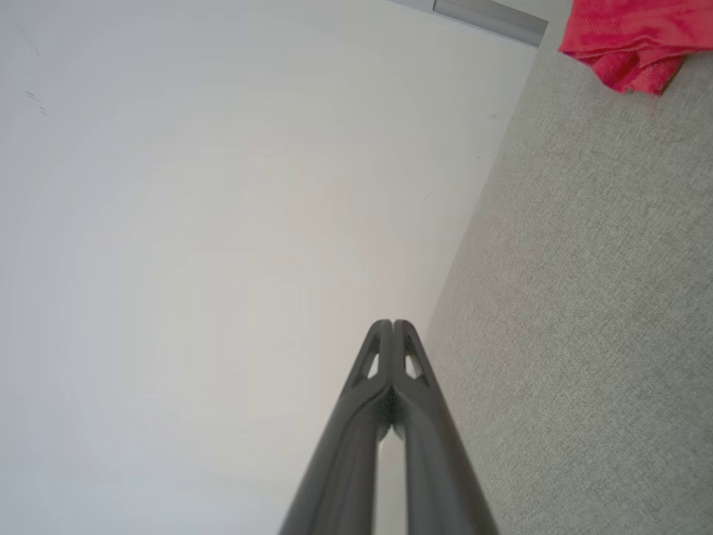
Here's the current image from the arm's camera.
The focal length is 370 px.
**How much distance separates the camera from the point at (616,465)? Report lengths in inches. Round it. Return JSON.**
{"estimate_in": 6}

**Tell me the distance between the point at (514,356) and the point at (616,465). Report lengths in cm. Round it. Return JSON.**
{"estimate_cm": 10}

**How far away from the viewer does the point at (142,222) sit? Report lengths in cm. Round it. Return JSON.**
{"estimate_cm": 63}

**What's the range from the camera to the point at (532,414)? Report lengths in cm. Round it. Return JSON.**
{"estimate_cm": 23}

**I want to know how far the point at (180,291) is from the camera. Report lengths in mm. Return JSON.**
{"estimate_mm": 699}

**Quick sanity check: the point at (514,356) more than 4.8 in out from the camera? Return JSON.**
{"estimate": true}

